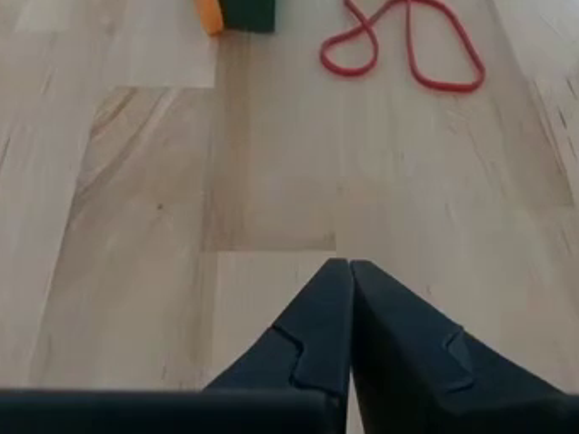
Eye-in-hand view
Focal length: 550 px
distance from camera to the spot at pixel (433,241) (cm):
19.2
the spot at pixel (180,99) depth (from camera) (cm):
22.5
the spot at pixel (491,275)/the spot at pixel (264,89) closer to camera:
spot at pixel (491,275)
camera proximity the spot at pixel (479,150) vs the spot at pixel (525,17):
spot at pixel (479,150)
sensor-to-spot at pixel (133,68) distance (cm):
23.3
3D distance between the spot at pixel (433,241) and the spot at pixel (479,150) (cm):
5.0
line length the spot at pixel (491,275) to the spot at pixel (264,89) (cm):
11.7
